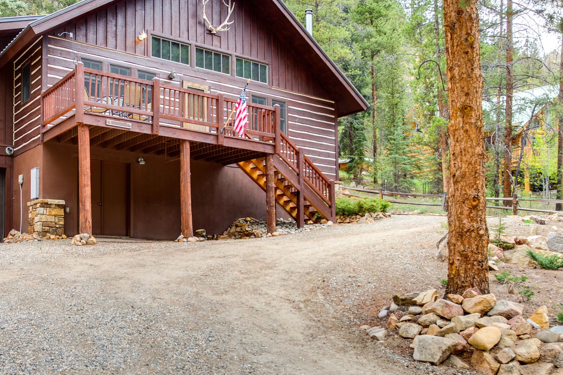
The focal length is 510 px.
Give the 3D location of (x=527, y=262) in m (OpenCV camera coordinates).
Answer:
(3.58, 1.12, 7.97)

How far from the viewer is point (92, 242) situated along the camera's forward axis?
9.90 metres

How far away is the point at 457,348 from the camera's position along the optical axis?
15.5ft

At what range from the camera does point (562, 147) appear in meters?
22.2

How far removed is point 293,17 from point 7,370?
1439cm

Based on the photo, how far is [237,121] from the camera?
12.2 metres

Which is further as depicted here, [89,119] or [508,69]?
[508,69]

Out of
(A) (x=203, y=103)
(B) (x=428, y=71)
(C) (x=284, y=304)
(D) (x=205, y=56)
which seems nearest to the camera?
(C) (x=284, y=304)

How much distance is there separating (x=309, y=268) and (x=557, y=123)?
1834 cm

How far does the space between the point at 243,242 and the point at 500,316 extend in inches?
258

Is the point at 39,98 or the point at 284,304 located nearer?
the point at 284,304

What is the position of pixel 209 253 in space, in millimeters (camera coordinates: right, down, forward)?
(-1327, 1212, 9115)

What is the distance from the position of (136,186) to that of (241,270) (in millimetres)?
6789

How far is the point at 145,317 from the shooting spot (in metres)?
5.16

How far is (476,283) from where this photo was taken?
5.52 metres

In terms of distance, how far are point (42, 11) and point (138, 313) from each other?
1011 inches

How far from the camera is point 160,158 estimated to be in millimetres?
13972

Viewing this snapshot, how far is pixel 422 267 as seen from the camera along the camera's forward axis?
759 centimetres

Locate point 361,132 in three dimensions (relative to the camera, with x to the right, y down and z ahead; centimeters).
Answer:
(440, -304, 2977)

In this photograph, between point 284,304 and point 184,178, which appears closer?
point 284,304

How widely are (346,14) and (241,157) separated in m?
19.6

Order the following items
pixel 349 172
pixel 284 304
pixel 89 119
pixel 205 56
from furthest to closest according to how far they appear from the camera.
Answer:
pixel 349 172
pixel 205 56
pixel 89 119
pixel 284 304

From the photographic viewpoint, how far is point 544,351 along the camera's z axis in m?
4.51
